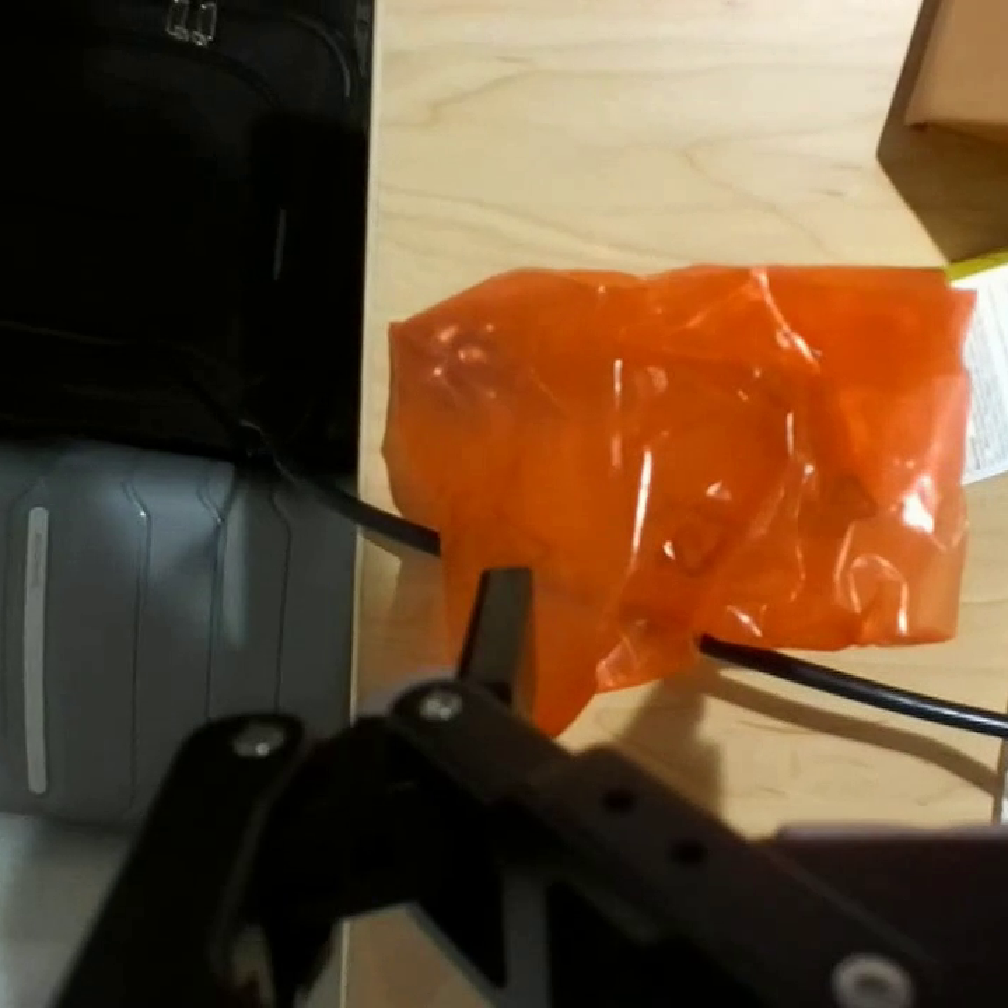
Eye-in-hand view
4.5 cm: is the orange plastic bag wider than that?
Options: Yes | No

Yes

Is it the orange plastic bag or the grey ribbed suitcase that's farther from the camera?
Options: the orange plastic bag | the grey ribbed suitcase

the grey ribbed suitcase

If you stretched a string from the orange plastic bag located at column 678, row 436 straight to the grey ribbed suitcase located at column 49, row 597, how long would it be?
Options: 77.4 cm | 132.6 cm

77.4 cm

